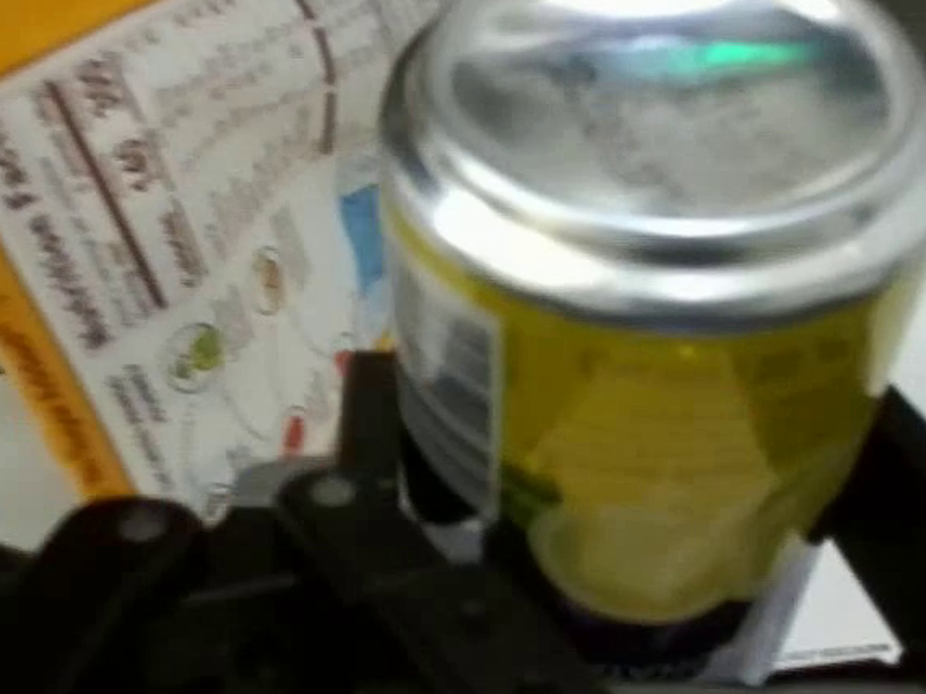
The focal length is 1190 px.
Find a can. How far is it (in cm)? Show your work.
Pixel: (675, 130)
Edge pixels: (384, 174), (891, 361)
Size in pixels = sqrt((891 - 384)^2 + (361 - 174)^2) = 540 px
Physical size: about 5.2 cm
Distance from the camera = focal length * physical size / size in pixels = 1190 * 5.2 / 540 = 11.5 cm
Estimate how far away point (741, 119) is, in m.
0.11
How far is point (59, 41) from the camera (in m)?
0.21
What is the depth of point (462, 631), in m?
0.09
